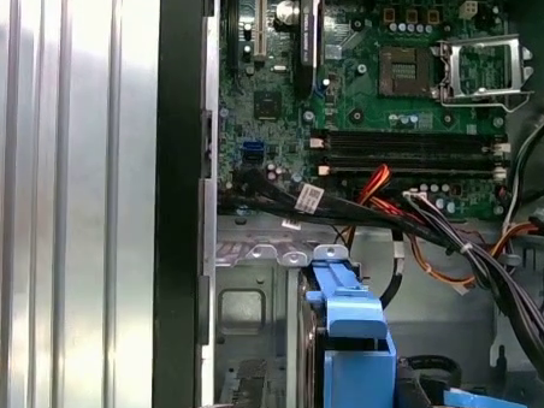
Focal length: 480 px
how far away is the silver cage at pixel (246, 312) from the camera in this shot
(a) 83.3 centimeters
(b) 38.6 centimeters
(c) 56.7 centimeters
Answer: (b)
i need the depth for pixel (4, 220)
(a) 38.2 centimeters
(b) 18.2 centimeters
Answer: (a)
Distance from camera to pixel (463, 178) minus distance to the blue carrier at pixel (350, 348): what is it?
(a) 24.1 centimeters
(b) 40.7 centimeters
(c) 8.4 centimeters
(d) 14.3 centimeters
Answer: (a)
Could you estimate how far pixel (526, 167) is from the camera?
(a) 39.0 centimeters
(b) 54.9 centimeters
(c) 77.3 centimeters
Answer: (a)
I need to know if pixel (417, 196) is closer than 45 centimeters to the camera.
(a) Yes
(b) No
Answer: (a)
